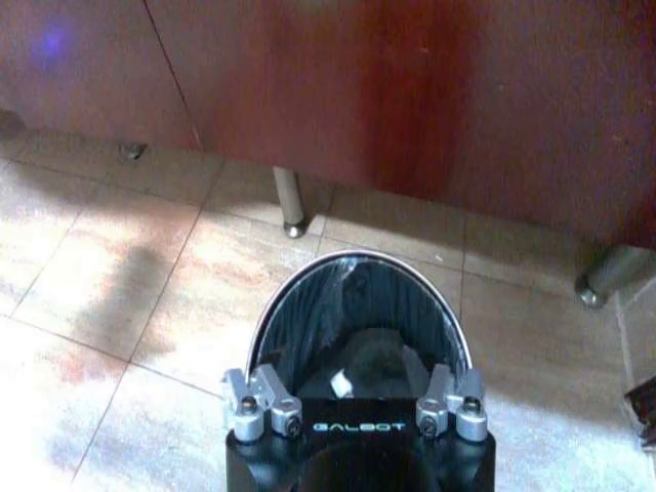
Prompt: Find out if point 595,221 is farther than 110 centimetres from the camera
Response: No

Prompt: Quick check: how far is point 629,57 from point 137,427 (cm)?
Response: Roughly 81.3 centimetres

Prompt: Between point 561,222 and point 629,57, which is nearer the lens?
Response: Point 629,57

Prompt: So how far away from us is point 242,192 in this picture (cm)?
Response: Roughly 82.9 centimetres

